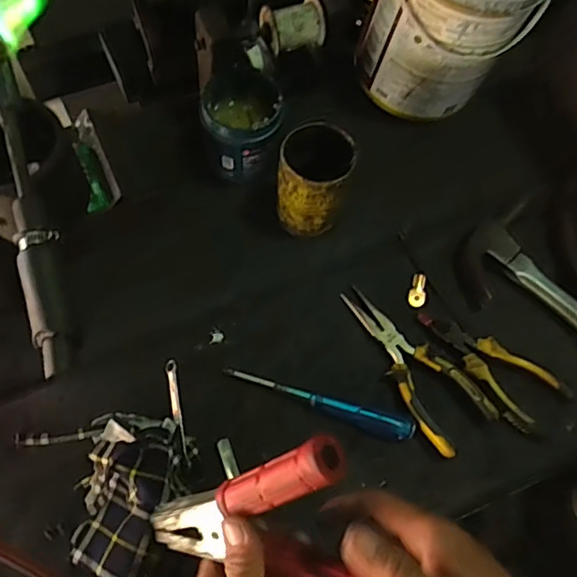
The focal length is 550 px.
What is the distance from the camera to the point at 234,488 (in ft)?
1.15

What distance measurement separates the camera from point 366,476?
1.828ft

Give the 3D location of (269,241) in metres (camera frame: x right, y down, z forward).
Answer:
(-0.023, -0.054, 0.639)

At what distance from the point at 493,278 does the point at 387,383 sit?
0.17 meters

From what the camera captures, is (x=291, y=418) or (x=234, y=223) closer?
(x=291, y=418)

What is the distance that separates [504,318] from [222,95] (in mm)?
405

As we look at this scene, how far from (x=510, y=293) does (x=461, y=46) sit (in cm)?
27.2

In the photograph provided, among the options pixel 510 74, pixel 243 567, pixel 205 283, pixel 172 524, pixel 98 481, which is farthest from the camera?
pixel 510 74

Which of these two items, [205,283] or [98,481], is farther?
[205,283]

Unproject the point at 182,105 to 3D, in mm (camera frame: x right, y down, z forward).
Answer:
(-129, -221, 667)

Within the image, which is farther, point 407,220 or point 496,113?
point 496,113

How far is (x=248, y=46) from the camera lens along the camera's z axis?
0.62 m

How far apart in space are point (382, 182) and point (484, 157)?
0.13 meters

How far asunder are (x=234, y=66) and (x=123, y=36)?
440 mm

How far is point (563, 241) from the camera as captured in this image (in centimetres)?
64.6

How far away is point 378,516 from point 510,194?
461mm

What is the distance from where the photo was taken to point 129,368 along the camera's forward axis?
22.37 inches

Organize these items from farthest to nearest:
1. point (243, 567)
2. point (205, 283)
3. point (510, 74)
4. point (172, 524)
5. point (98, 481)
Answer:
1. point (510, 74)
2. point (205, 283)
3. point (98, 481)
4. point (172, 524)
5. point (243, 567)

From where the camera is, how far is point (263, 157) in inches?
24.69

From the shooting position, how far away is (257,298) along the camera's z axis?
62.0cm

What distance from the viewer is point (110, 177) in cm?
55.7

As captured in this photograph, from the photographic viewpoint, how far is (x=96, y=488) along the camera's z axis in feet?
1.72

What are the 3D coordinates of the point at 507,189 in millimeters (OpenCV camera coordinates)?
(260, -117, 677)
